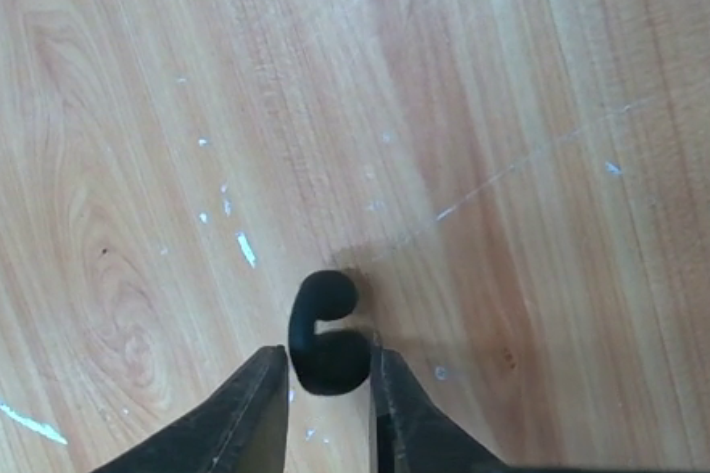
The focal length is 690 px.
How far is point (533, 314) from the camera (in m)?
0.142
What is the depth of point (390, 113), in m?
0.141
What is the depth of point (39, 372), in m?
0.209
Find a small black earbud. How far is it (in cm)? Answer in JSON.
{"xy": [327, 353], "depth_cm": 14.9}
